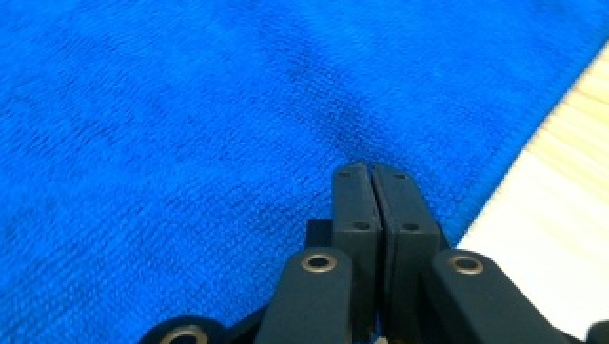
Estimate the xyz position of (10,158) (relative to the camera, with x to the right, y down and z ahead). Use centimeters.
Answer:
(-9.6, -0.4, 14.2)

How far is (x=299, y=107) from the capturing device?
154 millimetres

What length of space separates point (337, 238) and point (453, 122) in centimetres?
9.0

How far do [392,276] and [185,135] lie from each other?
0.097 meters

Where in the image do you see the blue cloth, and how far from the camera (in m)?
(168, 99), 0.159 m

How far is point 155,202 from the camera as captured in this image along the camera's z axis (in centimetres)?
12.6

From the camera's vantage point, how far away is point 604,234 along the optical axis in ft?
0.427

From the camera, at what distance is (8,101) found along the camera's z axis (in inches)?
6.26

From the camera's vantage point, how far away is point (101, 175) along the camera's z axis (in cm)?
13.6

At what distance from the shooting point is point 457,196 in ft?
0.409

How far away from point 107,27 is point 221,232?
0.367 ft

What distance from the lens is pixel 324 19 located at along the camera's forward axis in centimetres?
17.4

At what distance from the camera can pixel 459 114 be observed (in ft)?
0.489

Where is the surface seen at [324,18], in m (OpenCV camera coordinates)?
(0.009, -0.065, 0.175)

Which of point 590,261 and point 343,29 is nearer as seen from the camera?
point 590,261

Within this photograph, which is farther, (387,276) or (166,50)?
(166,50)

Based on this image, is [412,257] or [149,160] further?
[149,160]

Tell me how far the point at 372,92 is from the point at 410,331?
98 mm
